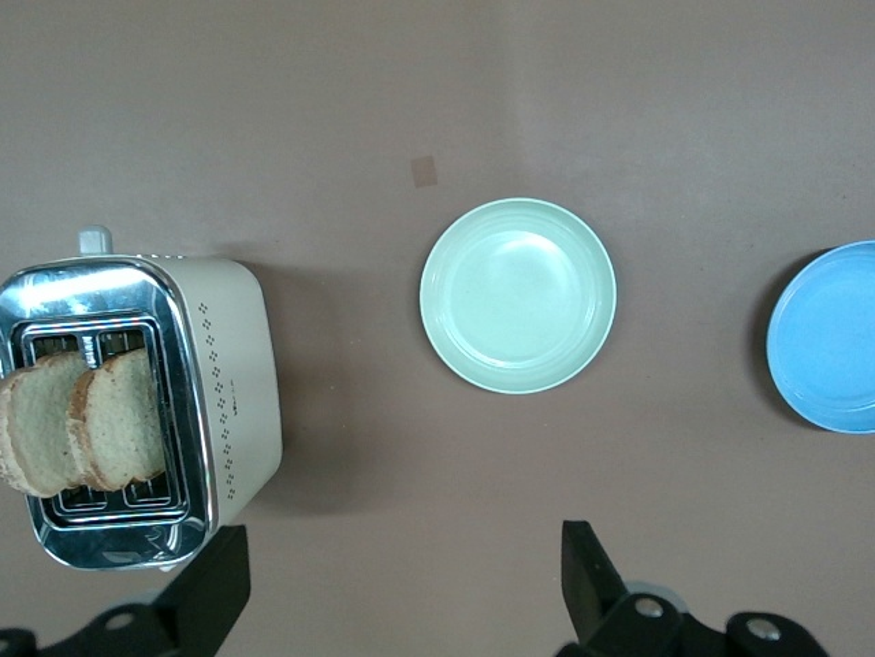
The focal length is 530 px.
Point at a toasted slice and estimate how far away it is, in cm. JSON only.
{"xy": [114, 423], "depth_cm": 38.5}
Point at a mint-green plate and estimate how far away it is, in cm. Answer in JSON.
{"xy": [517, 293], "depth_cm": 55.5}
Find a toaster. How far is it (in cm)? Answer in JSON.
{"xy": [99, 304], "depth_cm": 39.2}
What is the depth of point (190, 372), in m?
0.403
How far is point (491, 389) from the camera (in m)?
0.557
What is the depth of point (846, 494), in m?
0.578
